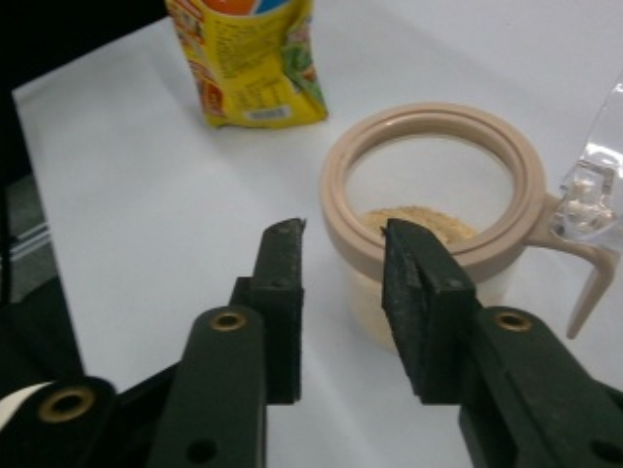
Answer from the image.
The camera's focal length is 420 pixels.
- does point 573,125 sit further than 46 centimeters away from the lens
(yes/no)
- No.
